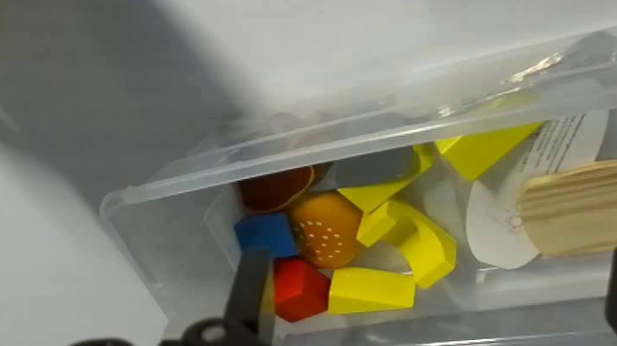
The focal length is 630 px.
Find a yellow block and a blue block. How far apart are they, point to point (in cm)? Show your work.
Yellow block: pixel (371, 290), depth ≈ 41.9 cm
Blue block: pixel (266, 234), depth ≈ 40.5 cm
Offset across the image ≈ 7.9 cm
Depth offset = 41.9 - 40.5 = 1.4 cm
Total distance = sqrt(offset across the image^2 + depth offset^2) = sqrt(7.9^2 + 1.4^2) = 8.0 cm
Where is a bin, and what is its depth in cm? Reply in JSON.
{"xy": [152, 236], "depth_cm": 35.1}
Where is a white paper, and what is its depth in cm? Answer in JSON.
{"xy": [499, 232], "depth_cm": 41.7}
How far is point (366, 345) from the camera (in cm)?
51.0
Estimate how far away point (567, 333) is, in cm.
45.1
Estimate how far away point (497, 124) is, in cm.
24.2
